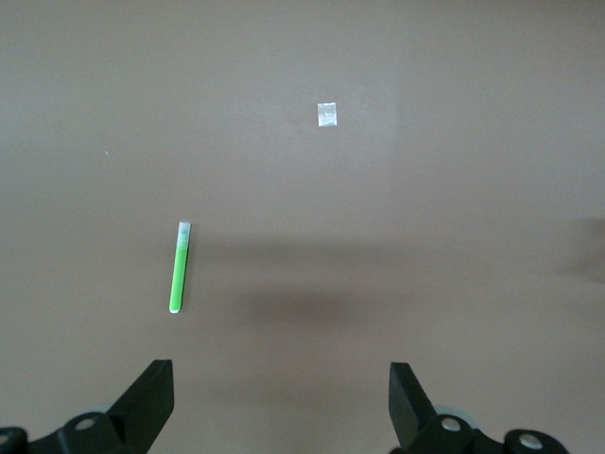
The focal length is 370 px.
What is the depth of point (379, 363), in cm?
53.6
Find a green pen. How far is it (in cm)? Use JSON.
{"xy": [183, 226], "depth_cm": 51.1}
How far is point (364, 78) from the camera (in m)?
0.476
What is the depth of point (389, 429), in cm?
55.0
